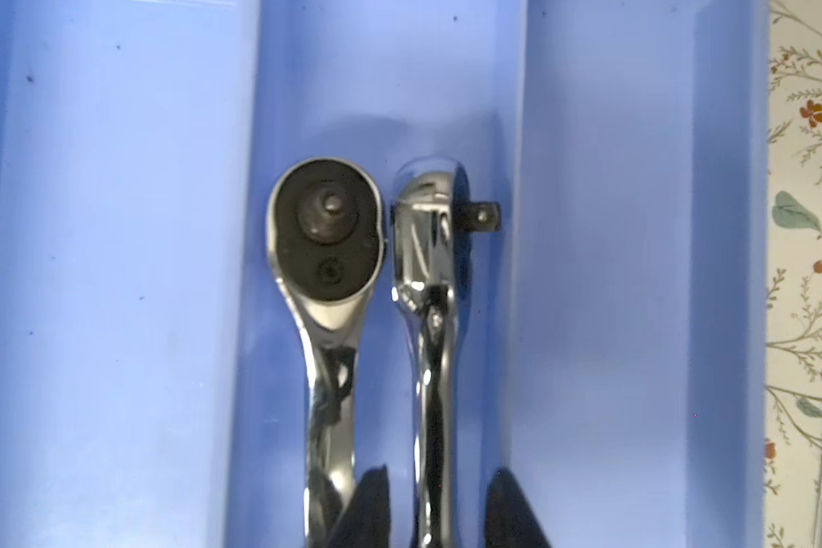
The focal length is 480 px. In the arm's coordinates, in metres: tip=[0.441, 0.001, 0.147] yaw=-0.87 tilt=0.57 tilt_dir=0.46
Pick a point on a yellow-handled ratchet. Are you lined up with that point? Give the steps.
Yellow-handled ratchet: pixel (436, 326)
Where the gripper would land: (429, 483)
Offset right in the picture ≈ 0.002 m
Offset up in the picture ≈ 0.030 m
Picture right, in the arm's axes = (cos(yaw), sin(yaw)) = (cos(-0.87), sin(-0.87)) = (0.645, -0.764)
Picture up, in the arm's axes = (-sin(yaw), cos(yaw)) = (0.764, 0.645)
Move = offset right × picture right + offset up × picture up = 0.002 × (0.645, -0.764) + 0.030 × (0.764, 0.645) = (0.024, 0.018) m
Target = tip + move = (0.441, 0.001) + (0.024, 0.018) = (0.465, 0.019) m
Length of the move = √(0.024² + 0.018²) = 0.030 m
Lined up (within 0.02 m)? 0.030 ≥ 0.02, so no
